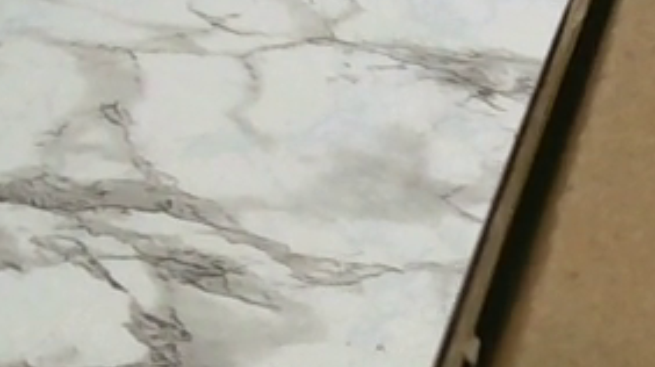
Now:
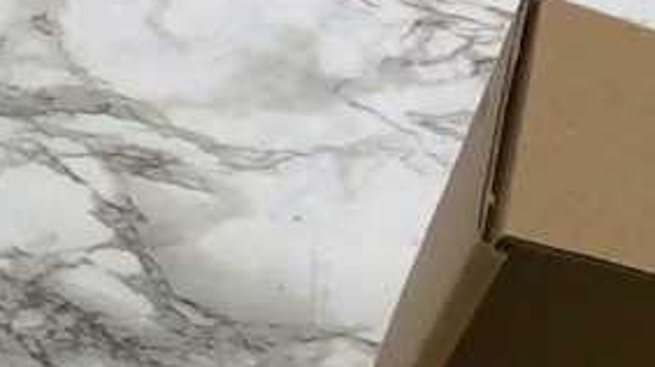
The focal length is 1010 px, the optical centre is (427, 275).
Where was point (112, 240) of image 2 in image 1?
[144, 360]
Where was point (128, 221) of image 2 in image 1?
[169, 339]
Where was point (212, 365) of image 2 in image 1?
out of view
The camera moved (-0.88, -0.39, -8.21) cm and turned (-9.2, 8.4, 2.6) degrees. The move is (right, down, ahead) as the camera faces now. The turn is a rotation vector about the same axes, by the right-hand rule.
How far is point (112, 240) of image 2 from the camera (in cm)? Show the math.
Same point in image 1: (144, 360)
Lens distortion: small
With the camera's turn undone = (144, 360) rotated by (9.2, -8.4, -2.6) degrees = (-23, 214)
Parallax in x = -23 - 112 = -135 px
Pixels from centre = -23 - 427 = -450 px
Depth = (focal length * move right - pixels from centre * move ahead) / parallax = (1010 * (-0.88) - (-450) * (-8.21)) / (-135) = (-888.8 - 3694.5) / (-135) = -4583.3 / (-135) = 34.0 cm
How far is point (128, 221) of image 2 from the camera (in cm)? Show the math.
Same point in image 1: (169, 339)
Lens distortion: small
With the camera's turn undone = (169, 339) rotated by (9.2, -8.4, -2.6) degrees = (3, 191)
Parallax in x = 3 - 128 = -125 px
Pixels from centre = 3 - 427 = -424 px
Depth = (focal length * move right - pixels from centre * move ahead) / parallax = (1010 * (-0.88) - (-424) * (-8.21)) / (-125) = (-888.8 - 3481.04) / (-125) = -4369.84 / (-125) = 35.0 cm
